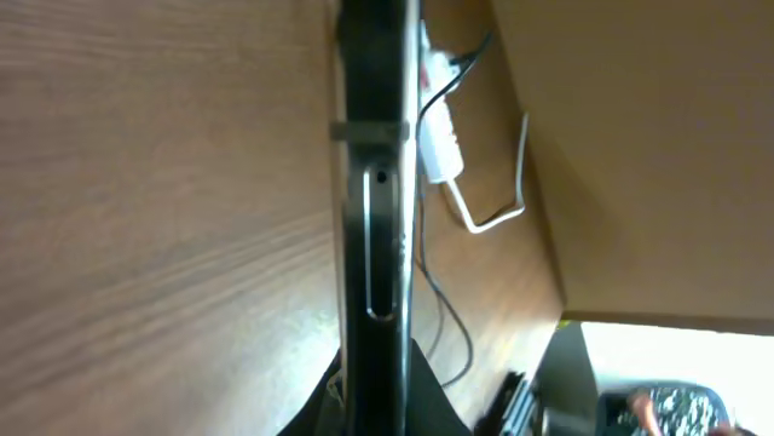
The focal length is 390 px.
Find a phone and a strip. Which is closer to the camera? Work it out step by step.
Phone: pixel (381, 218), depth ≈ 5.6 cm
Strip: pixel (438, 137), depth ≈ 49.0 cm
Compare the depths: 5.6 < 49.0
Answer: phone
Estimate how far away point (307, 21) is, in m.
0.384
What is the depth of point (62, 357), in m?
0.204
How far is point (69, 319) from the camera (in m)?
0.209
